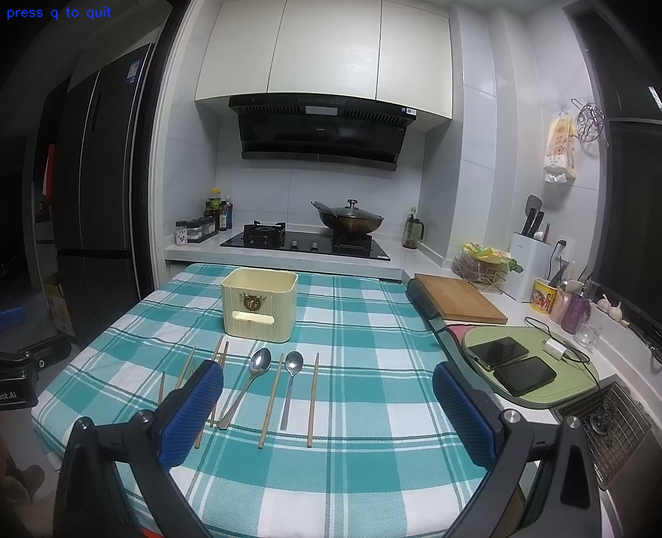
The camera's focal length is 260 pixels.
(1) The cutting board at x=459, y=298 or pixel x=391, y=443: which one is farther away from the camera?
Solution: the cutting board at x=459, y=298
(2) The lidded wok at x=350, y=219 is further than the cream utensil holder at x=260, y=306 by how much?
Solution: ~0.574 meters
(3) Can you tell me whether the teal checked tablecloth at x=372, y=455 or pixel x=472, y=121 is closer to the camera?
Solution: the teal checked tablecloth at x=372, y=455
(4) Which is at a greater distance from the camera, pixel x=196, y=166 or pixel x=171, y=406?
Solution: pixel x=196, y=166
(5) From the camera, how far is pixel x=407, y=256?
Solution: ~1.194 meters
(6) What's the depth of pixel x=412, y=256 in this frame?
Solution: ~1.204 meters
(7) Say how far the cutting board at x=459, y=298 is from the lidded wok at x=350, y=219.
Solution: ~0.598 meters
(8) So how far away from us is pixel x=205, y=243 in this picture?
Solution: ~1.085 meters
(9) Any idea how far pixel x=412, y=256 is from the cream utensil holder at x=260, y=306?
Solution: ~0.909 meters
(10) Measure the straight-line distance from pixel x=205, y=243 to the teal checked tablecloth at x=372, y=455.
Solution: ~1.100 meters
